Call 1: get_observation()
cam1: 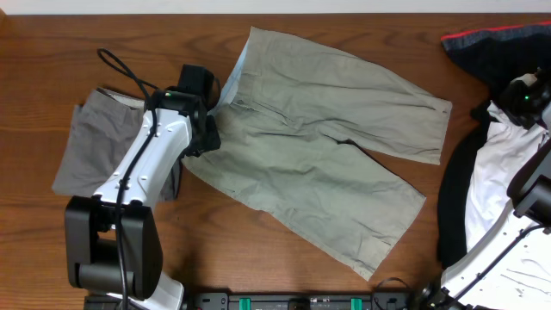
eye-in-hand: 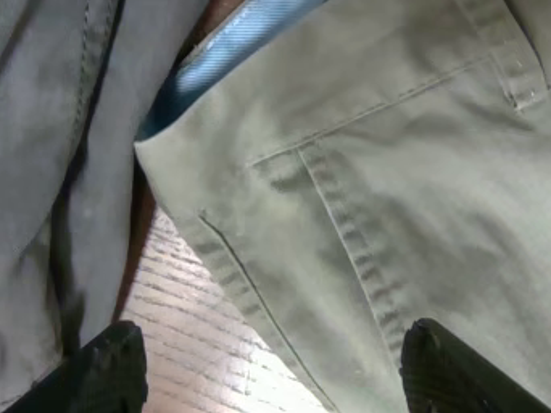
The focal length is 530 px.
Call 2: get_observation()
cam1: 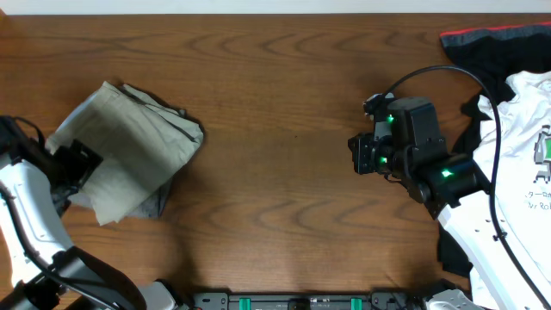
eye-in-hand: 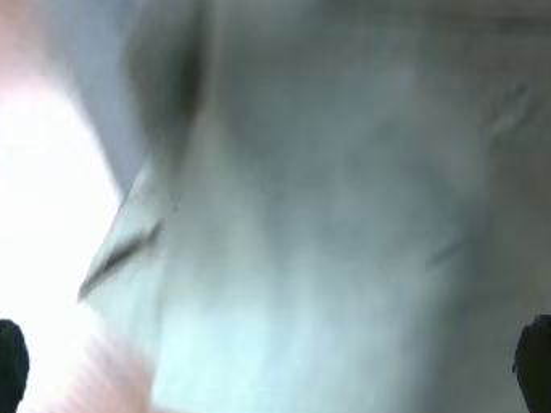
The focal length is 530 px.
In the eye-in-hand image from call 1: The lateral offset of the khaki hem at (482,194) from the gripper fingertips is 2.7 inches to the right.
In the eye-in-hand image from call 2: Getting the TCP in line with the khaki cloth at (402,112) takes 1.5 inches to the right and 0.7 inches up.
